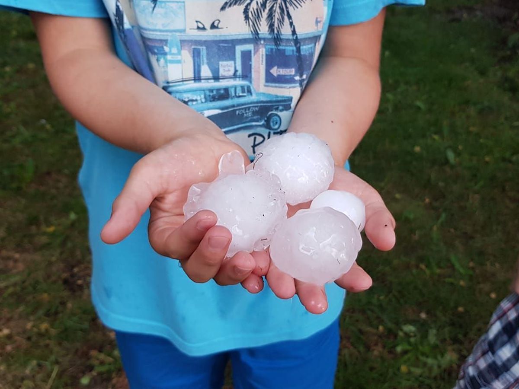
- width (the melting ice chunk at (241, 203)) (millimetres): 47
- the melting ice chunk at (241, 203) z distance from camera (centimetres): 42.8
